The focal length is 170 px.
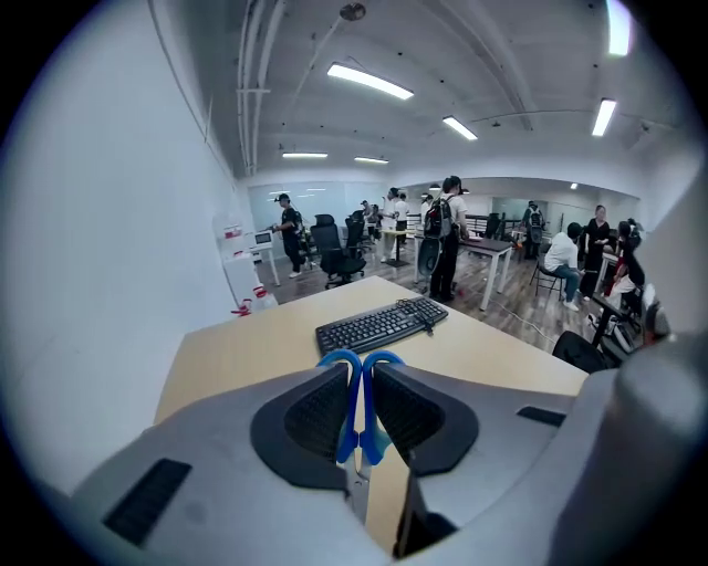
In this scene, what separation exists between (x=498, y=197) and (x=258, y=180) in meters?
6.94

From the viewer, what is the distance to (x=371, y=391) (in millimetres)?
98

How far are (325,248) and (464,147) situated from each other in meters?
4.91

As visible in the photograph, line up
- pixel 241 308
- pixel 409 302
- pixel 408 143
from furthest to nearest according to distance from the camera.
pixel 408 143 → pixel 241 308 → pixel 409 302

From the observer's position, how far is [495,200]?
3.89m

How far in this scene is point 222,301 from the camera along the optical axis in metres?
1.14

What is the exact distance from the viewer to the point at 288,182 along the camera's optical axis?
4.19 meters

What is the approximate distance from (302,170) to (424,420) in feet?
18.41

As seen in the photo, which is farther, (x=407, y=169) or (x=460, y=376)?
(x=407, y=169)

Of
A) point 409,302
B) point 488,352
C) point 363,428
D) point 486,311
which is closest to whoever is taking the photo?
point 363,428

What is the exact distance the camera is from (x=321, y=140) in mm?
3936

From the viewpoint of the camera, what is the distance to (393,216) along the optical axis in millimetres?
3313

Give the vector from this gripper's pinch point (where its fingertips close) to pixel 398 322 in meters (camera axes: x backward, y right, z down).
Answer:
(-0.395, 0.120, 0.074)

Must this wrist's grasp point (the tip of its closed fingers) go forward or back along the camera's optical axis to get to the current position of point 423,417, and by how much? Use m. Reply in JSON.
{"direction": "back", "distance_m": 0.049}

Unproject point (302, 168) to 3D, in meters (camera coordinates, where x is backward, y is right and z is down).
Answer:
(-4.223, -1.621, -3.330)

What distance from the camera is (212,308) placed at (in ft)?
2.96

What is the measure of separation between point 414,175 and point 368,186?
157.3 centimetres

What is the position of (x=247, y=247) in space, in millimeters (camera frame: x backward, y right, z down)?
(-1541, -1154, -362)

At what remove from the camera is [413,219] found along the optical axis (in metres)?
5.63

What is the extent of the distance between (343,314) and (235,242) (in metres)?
1.47

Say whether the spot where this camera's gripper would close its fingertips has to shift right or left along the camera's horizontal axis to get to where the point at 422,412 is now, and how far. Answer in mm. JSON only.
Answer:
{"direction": "right", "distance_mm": 21}

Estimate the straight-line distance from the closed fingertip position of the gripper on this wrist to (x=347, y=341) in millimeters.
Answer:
362

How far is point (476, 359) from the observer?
0.35m

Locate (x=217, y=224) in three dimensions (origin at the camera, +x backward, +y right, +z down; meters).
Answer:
(-1.247, -1.314, -0.532)

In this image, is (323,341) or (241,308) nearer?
(323,341)

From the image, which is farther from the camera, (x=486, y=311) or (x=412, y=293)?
(x=486, y=311)

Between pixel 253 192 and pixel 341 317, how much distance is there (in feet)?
16.50
